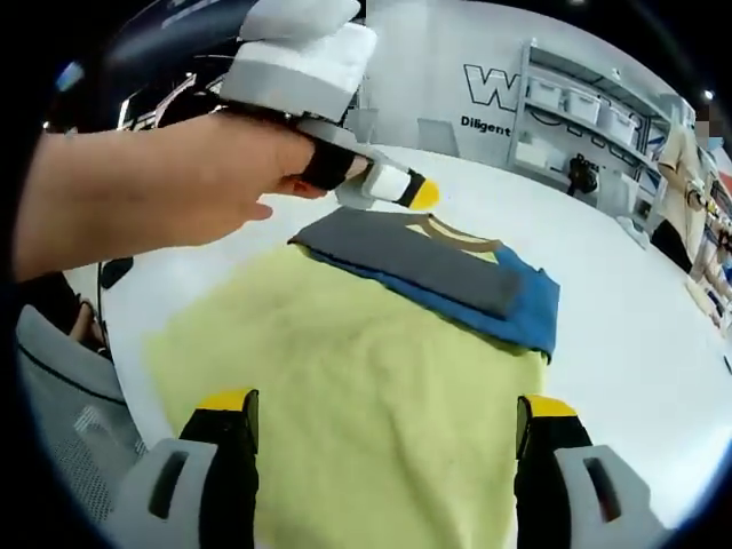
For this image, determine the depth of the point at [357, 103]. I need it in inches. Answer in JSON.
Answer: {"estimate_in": 76.3}
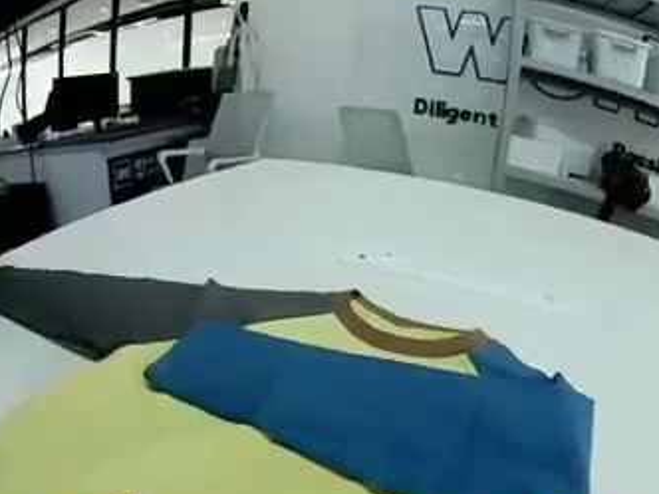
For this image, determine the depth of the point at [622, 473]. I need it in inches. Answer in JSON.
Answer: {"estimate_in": 7.6}
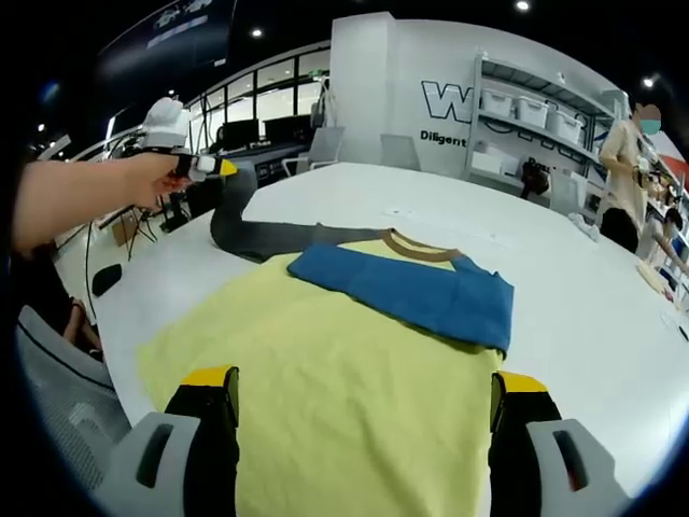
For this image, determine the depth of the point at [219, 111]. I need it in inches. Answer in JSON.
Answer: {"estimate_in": 137.4}
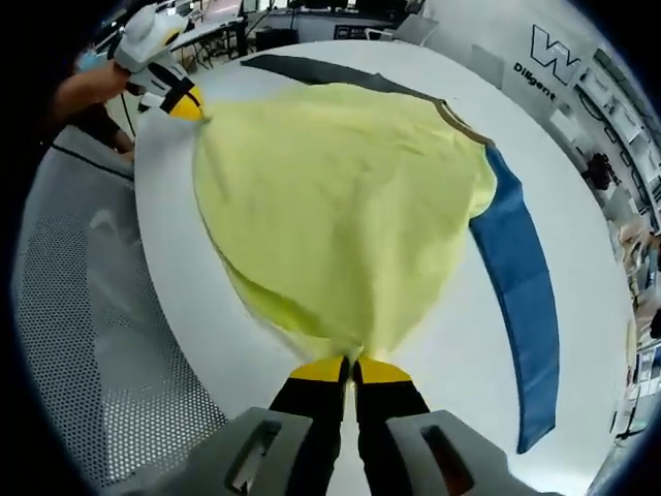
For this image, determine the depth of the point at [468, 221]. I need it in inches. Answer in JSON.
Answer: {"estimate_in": 7.4}
